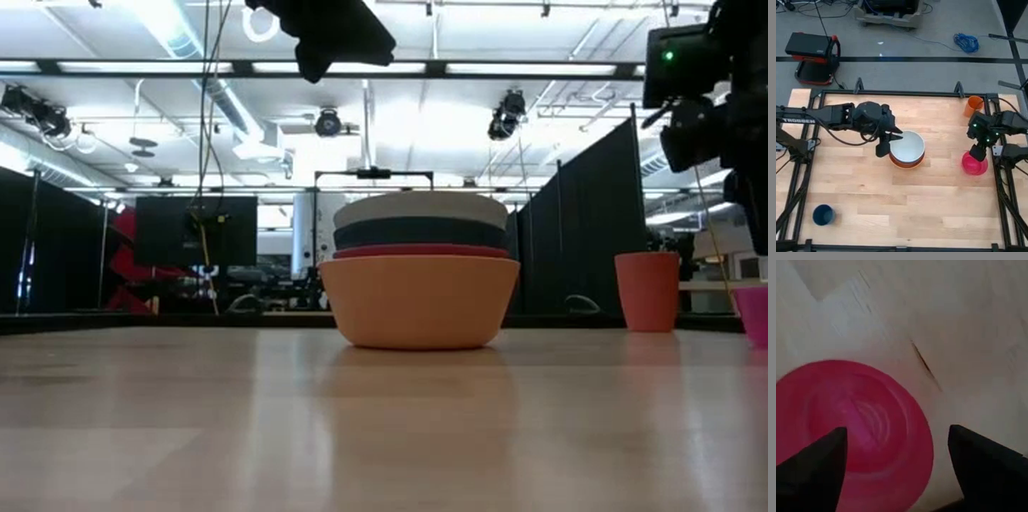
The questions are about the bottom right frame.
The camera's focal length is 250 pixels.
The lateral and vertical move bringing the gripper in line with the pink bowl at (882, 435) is 3 millimeters left and 42 millimeters down.
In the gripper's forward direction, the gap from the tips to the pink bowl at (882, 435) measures 69 millimeters.
